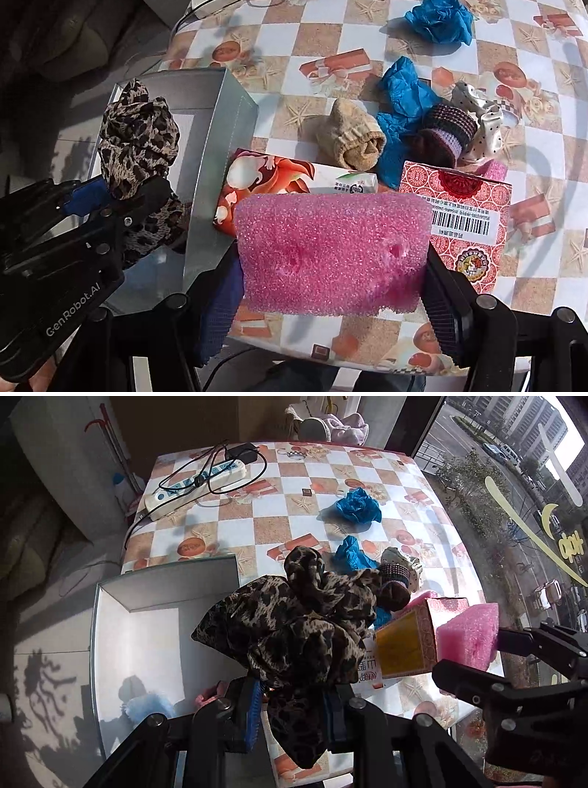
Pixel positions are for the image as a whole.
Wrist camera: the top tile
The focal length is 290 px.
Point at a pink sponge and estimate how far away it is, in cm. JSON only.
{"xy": [331, 254], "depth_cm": 9.7}
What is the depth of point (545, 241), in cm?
27.2
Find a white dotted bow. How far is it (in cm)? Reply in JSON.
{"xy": [482, 125], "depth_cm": 26.6}
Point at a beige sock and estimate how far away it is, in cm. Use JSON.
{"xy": [352, 139], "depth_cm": 28.0}
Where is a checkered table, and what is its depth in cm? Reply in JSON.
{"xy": [564, 129], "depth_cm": 29.7}
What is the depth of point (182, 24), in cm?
44.7
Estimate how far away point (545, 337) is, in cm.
5.5
